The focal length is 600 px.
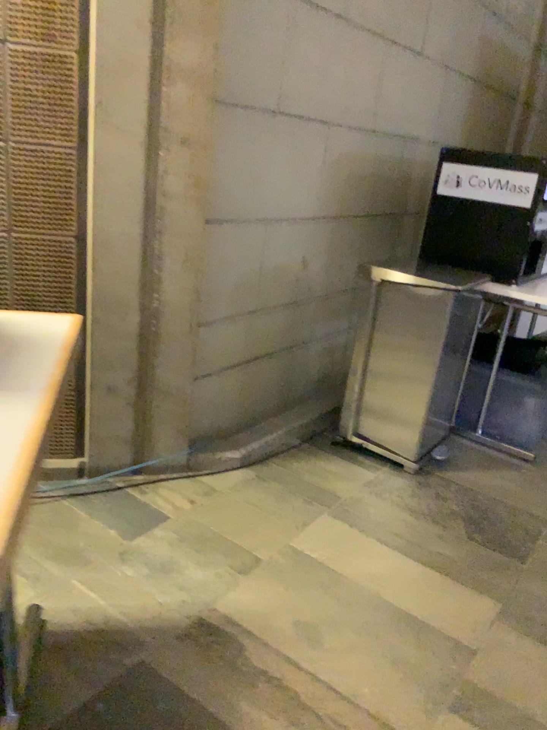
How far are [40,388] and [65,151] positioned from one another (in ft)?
3.38

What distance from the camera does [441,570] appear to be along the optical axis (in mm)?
1817

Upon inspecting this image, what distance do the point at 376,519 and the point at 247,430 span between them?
68cm

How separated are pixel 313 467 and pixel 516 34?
355 centimetres

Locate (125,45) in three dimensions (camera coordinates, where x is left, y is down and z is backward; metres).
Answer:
(0.40, -0.85, -1.65)

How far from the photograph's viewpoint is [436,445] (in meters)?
2.61

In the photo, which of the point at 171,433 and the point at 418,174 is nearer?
the point at 171,433

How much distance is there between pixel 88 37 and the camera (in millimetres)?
1615

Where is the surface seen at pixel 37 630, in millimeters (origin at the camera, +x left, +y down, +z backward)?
(551, 638, -1410)

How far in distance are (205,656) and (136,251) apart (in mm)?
1161

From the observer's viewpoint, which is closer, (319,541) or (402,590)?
(402,590)

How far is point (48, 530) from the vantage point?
5.86 feet

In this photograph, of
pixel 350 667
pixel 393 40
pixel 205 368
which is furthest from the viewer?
pixel 393 40

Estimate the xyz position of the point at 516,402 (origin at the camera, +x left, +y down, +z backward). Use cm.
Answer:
(-113, 21, -281)

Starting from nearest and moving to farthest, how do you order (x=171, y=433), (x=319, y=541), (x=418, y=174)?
(x=319, y=541)
(x=171, y=433)
(x=418, y=174)

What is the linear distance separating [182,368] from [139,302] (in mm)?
310

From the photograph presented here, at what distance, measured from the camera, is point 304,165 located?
8.34 ft

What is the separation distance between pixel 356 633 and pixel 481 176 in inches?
73.0

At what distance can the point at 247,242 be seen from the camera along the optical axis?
94.4 inches

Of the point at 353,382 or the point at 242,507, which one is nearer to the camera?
the point at 242,507

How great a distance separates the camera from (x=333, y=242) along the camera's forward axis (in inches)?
114

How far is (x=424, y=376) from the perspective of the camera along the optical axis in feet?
7.47

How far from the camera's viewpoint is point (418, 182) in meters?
3.47
